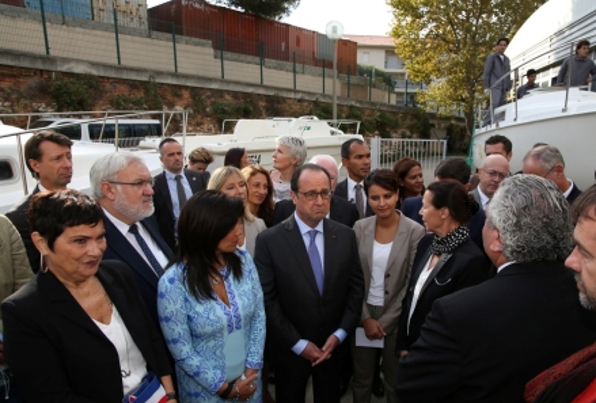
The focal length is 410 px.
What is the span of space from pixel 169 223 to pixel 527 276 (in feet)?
12.7

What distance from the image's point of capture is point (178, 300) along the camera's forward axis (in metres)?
2.05

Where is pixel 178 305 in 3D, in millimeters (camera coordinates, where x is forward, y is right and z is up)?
(2042, -586, -521)

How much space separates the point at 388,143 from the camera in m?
9.89

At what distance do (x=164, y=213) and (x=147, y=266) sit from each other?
7.43ft

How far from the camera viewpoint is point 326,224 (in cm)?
270

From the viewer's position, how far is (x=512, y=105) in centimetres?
728

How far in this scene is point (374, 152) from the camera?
9.16 m

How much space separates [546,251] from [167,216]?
12.9ft

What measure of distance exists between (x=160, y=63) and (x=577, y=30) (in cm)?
1361

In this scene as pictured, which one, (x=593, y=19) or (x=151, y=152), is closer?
(x=151, y=152)

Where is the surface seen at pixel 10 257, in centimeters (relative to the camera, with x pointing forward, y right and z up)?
(235, -158, -31)

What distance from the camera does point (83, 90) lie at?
12.4m

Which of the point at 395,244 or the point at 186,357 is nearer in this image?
the point at 186,357

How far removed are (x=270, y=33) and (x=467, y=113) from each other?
10.4m

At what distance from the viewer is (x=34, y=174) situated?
3.02m

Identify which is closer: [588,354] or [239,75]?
[588,354]

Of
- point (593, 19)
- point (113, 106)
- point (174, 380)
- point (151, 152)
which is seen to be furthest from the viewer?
point (113, 106)

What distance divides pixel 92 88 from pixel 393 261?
12594 millimetres

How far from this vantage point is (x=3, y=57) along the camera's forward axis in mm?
11269

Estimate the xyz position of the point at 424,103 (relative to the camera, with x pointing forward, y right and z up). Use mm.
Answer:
(21151, 6550, 5005)

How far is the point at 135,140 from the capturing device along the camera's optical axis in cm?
945

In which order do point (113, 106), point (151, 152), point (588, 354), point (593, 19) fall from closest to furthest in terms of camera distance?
point (588, 354) < point (151, 152) < point (593, 19) < point (113, 106)
